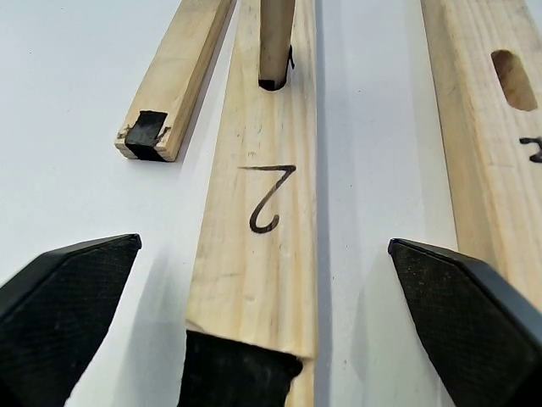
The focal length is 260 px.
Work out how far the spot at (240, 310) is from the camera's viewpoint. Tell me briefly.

77 mm, roughly.

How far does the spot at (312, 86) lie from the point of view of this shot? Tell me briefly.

That's 117 mm.

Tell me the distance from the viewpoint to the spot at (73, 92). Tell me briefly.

The camera is 146 mm from the spot at (73, 92).

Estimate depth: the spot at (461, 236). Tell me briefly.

It's roughly 101 mm from the lens.

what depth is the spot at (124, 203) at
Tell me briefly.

I'd estimate 116 mm.

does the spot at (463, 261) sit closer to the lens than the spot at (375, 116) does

Yes

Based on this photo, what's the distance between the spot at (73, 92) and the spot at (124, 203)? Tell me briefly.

Roughly 85 mm in a straight line.

